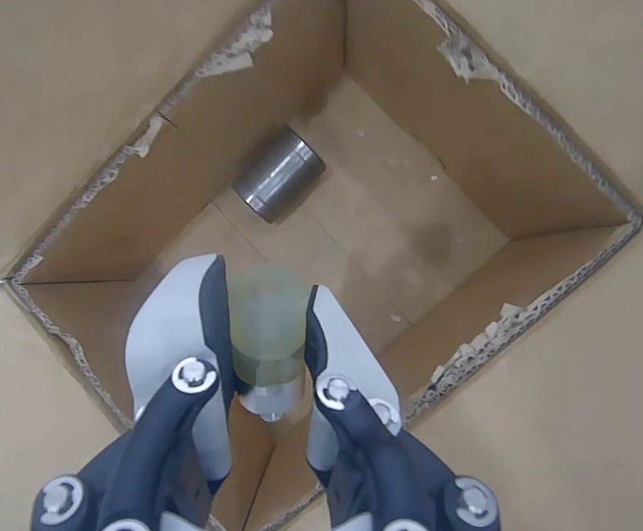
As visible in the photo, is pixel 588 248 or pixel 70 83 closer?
pixel 70 83

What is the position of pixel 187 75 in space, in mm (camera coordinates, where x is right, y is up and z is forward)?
(-78, 111, 225)

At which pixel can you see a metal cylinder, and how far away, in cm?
[279, 186], 32.9 cm

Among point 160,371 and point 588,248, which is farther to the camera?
point 588,248

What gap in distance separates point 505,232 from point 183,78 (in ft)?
0.949

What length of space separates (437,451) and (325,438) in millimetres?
140

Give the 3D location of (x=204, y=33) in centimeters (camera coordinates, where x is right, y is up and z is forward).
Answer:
(-6.4, 12.9, 21.6)

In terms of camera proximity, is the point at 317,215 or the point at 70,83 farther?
the point at 317,215

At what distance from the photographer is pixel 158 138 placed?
9.46 inches

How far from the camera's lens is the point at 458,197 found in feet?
1.215

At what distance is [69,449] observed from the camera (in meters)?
0.212

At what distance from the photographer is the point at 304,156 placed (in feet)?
1.067

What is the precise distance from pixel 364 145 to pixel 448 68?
0.133 meters

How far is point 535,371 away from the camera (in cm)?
20.2

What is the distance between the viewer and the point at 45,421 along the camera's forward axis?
8.37 inches

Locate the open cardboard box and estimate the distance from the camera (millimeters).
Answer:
(489, 163), 295 millimeters

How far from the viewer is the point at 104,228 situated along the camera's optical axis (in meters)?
0.265

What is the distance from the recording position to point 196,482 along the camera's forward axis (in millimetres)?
80
